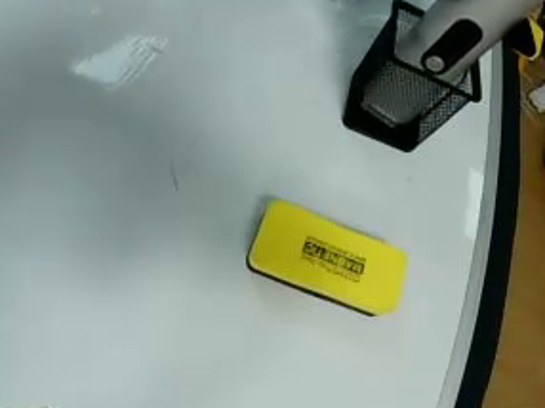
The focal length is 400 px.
Determine the physical width of the yellow eraser at pixel [302, 250]. Answer in cm. Tell me briefly. Answer: Close to 5.0 cm.
how long the yellow eraser at pixel [302, 250] in real life
Answer in cm. Answer in a sentence. Answer: It's about 10.9 cm long.
distance camera the basket
Answer in cm. Tell me briefly. Answer: Roughly 28.8 cm from the viewpoint.
